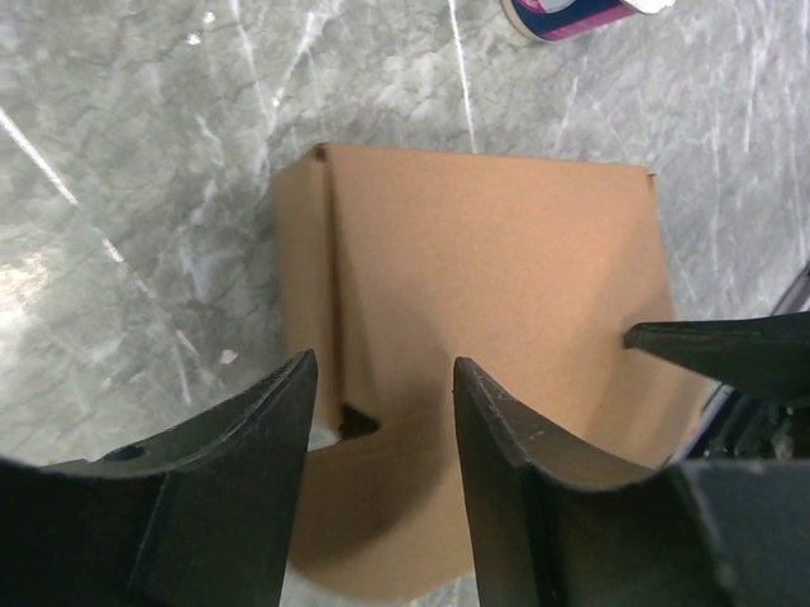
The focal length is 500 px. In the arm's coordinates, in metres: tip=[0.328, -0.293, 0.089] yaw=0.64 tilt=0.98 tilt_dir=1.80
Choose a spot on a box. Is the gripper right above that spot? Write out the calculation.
Box: pixel (423, 259)
Spot straight below the gripper: (383, 365)
Gap right in the picture ≈ 0.018 m
Gap up in the picture ≈ 0.034 m
Picture right, in the arm's axes = (cos(yaw), sin(yaw)) = (cos(0.64), sin(0.64)) = (0.802, 0.597)
Picture up, in the arm's axes = (-sin(yaw), cos(yaw)) = (-0.597, 0.802)
Move = gap right × picture right + gap up × picture up = 0.018 × (0.802, 0.597) + 0.034 × (-0.597, 0.802) = (-0.006, 0.038) m
Goal = tip + move = (0.328, -0.293) + (-0.006, 0.038) = (0.322, -0.255) m
Distance to move = √((-0.006)² + 0.038²) = 0.038 m
Lined up (within 0.02 m)? 0.038 ≥ 0.02, so no
